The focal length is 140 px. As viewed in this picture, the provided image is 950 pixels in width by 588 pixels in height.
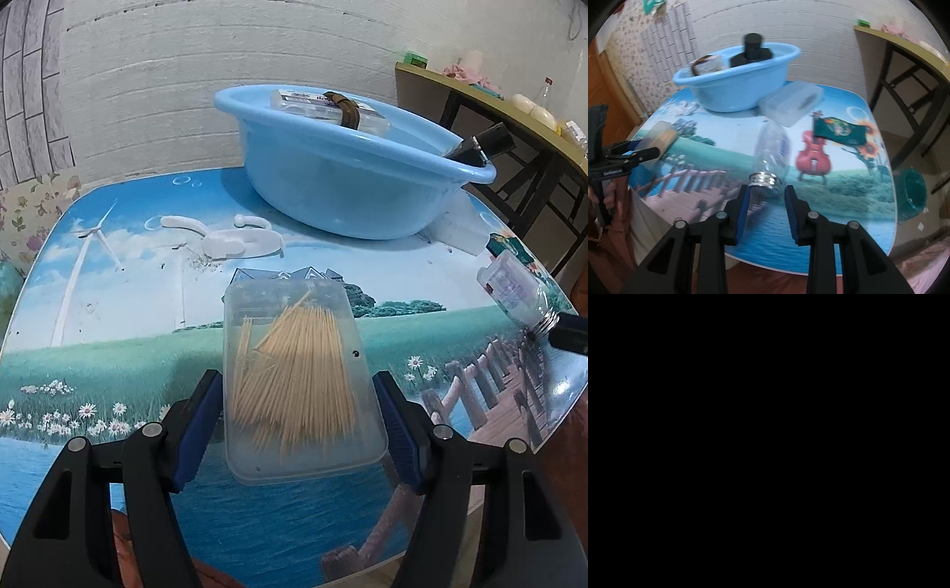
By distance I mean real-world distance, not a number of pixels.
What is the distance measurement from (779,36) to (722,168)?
71.2 cm

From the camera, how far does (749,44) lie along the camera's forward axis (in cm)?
11.7

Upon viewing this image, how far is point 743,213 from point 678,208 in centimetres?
11.0

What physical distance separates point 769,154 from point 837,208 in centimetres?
9.3

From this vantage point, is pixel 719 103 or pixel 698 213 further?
pixel 719 103

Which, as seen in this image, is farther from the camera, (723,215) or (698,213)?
(698,213)

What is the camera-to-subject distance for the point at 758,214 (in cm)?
13.1

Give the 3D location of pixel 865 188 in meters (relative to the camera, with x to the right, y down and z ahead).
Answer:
(0.117, 0.044, 0.132)

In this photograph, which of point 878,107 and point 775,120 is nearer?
point 775,120

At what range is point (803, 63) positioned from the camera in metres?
0.620

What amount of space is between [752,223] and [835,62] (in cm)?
79.1

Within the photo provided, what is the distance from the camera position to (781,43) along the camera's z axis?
252 mm

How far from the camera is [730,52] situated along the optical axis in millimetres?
295

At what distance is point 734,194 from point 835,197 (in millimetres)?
112

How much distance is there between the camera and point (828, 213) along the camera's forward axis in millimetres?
124

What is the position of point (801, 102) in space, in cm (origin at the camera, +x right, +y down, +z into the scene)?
(5.1, -7.4, 19.5)

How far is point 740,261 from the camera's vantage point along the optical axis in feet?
0.333

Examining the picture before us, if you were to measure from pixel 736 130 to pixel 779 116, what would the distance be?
69mm

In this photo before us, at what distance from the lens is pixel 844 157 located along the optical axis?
0.164 meters

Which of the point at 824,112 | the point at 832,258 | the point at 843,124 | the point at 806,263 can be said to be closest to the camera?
the point at 832,258

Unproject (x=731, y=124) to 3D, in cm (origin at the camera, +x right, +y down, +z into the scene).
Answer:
(-6.0, -4.6, 22.2)

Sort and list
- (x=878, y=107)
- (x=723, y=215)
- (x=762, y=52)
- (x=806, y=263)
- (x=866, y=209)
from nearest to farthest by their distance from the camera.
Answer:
(x=723, y=215)
(x=806, y=263)
(x=866, y=209)
(x=762, y=52)
(x=878, y=107)

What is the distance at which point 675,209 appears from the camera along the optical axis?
136mm
